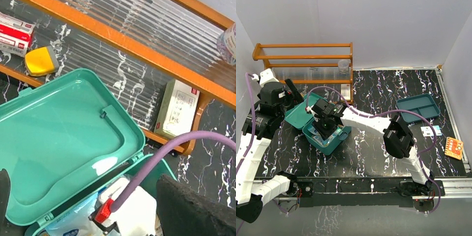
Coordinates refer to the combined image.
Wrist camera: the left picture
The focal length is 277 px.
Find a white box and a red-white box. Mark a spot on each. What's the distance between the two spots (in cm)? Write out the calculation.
White box: pixel (177, 108), depth ~ 50.8 cm
Red-white box: pixel (8, 32), depth ~ 45.0 cm
Offset in the image plane ~ 31.8 cm
Depth offset = 50.8 - 45.0 = 5.8 cm
Total distance = sqrt(offset in the image plane**2 + depth offset**2) = sqrt(31.8**2 + 5.8**2) = 32.3 cm
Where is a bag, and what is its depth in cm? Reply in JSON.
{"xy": [75, 233], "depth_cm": 37.0}
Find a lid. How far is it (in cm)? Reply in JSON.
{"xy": [54, 136], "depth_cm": 39.1}
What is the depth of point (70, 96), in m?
0.42
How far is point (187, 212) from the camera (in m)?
0.10
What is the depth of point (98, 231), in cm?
38.9
